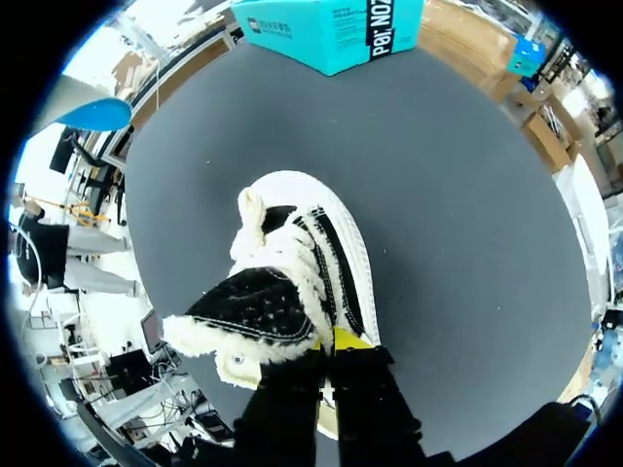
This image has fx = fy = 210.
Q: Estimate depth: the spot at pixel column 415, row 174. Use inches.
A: Estimated at 8.2 in.
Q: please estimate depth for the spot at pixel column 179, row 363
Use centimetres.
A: Around 78.1 cm.
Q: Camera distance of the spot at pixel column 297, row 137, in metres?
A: Roughly 0.231 m.
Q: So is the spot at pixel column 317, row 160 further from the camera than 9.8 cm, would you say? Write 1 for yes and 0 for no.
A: 1
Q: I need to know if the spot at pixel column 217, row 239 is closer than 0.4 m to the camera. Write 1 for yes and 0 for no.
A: 1
